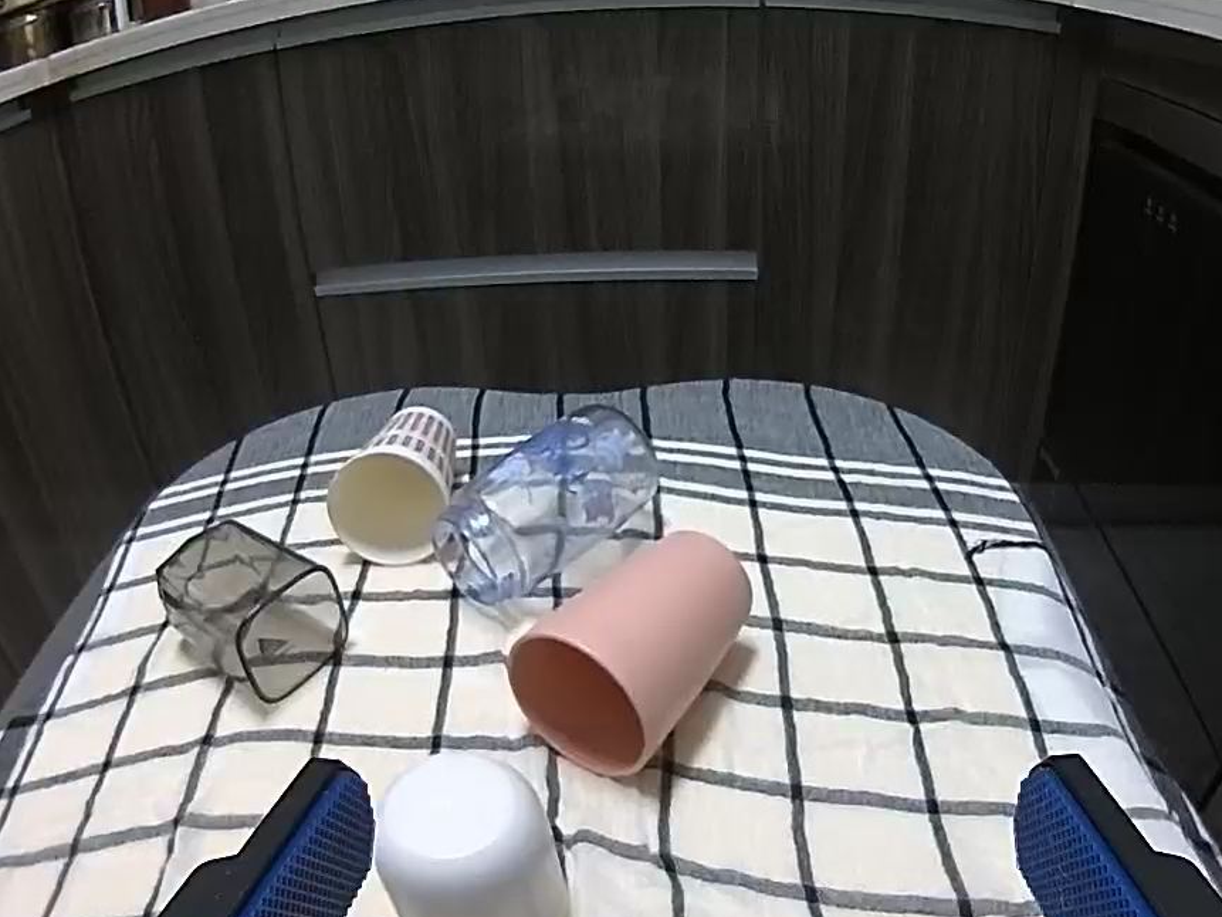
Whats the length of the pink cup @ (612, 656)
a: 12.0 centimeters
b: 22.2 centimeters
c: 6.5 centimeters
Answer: a: 12.0 centimeters
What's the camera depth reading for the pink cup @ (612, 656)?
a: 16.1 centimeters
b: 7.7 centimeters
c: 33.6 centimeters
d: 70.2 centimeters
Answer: c: 33.6 centimeters
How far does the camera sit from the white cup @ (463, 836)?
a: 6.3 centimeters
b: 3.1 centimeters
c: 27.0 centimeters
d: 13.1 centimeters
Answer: c: 27.0 centimeters
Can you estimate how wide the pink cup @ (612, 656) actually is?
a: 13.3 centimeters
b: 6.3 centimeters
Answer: b: 6.3 centimeters
